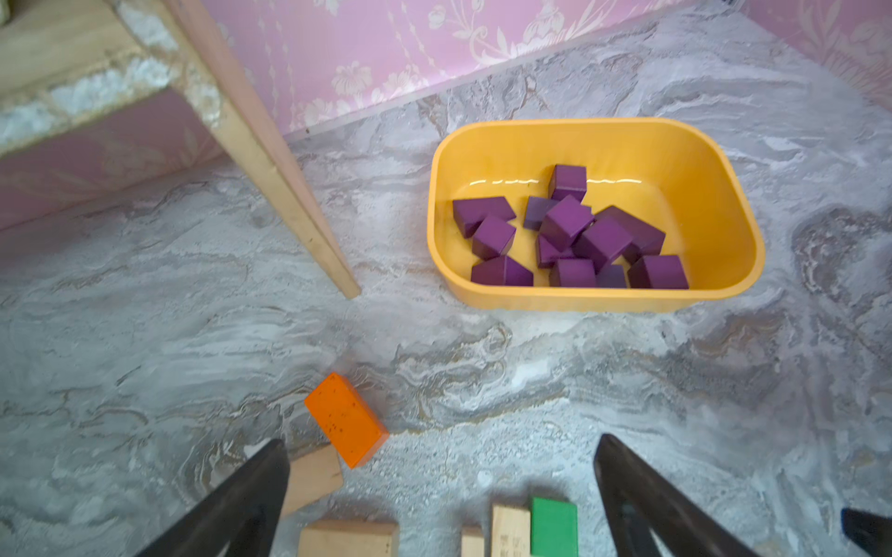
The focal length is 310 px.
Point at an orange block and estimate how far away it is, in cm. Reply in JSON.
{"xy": [354, 430], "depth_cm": 22.2}
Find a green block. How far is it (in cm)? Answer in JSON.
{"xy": [553, 521], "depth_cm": 20.4}
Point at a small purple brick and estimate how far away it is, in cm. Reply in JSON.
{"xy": [658, 271], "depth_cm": 25.6}
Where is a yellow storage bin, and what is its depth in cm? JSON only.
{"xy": [661, 171], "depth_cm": 30.8}
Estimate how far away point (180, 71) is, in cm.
11.3
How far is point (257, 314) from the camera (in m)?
0.297
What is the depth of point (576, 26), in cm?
46.0
